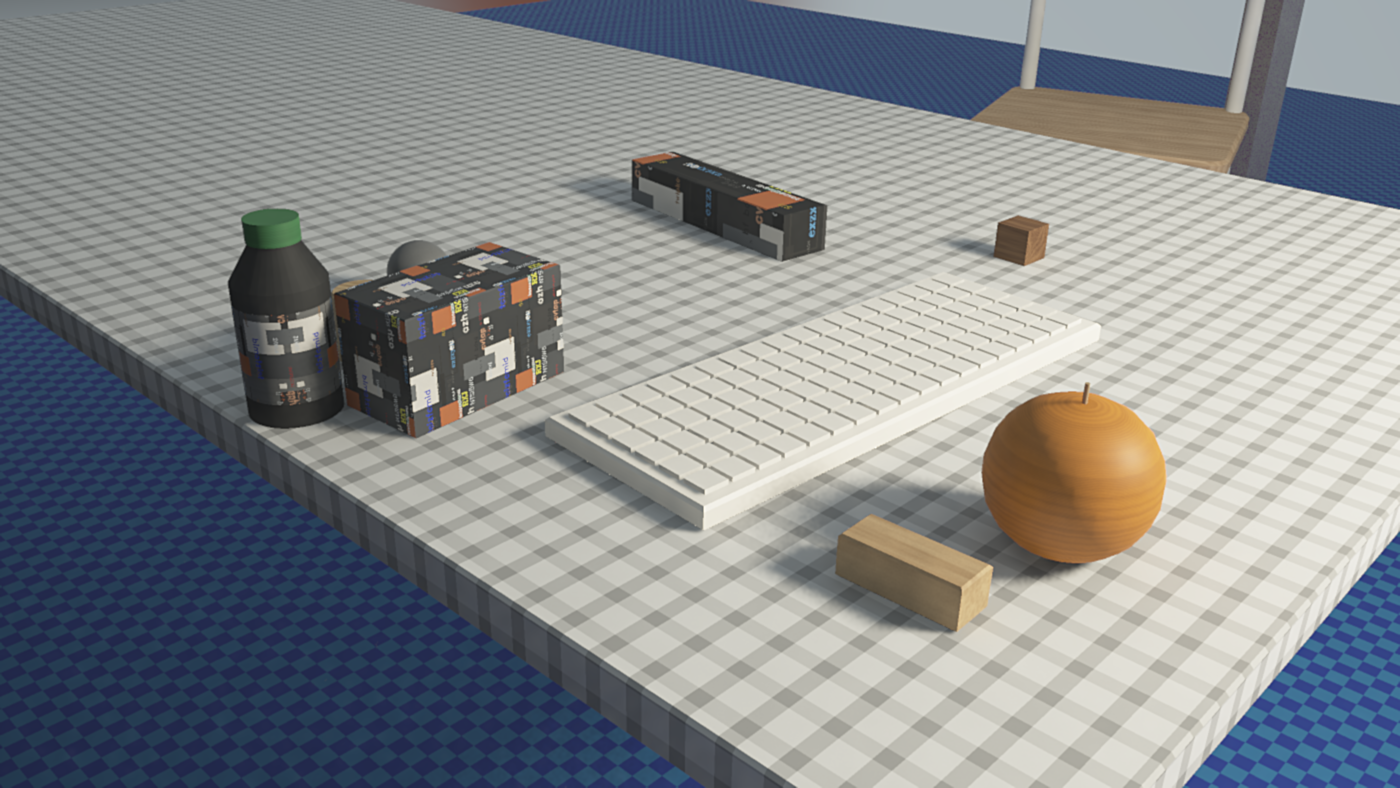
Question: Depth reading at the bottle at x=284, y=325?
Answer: Looks like 68 centimetres.

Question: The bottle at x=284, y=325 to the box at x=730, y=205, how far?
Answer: I'd say 42 centimetres.

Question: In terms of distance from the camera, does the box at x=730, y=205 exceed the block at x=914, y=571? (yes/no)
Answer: Yes

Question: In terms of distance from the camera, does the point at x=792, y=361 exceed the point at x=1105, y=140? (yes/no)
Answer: No

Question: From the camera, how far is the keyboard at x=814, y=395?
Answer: Roughly 72 centimetres from the viewpoint.

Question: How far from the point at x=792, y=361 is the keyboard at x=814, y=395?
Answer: I'd say 5 centimetres.

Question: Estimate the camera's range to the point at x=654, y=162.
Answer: 107 centimetres.

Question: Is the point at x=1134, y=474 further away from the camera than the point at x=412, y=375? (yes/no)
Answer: No

